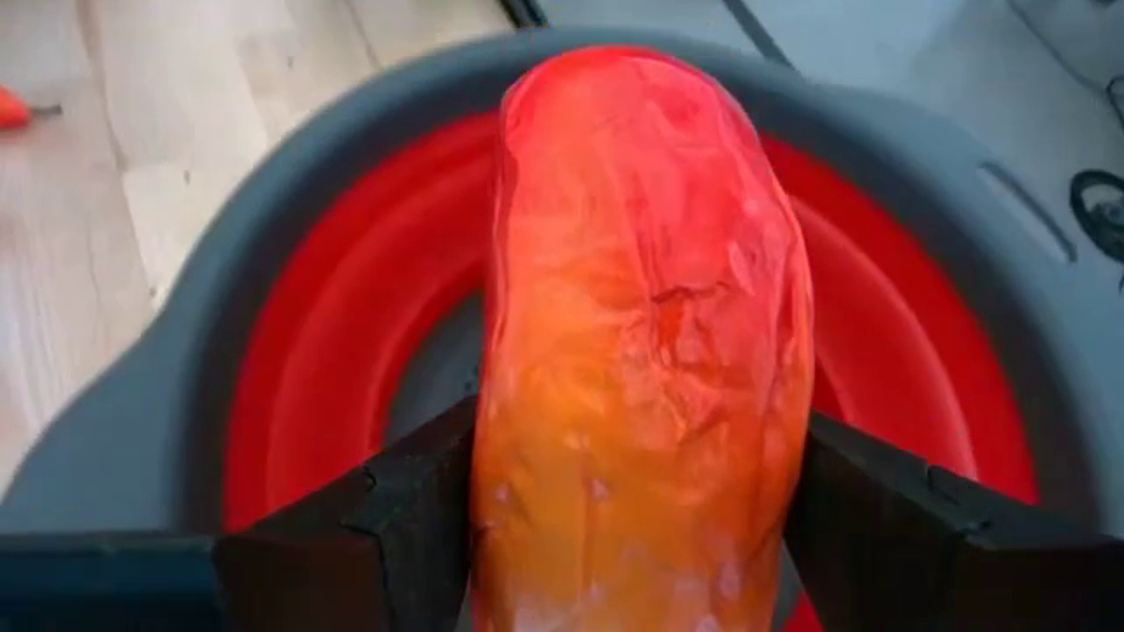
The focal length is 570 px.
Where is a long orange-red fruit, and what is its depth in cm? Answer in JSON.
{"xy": [641, 427], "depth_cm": 7.8}
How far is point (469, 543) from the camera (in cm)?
8.8
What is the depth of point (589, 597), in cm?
7.8
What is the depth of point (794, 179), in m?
0.170
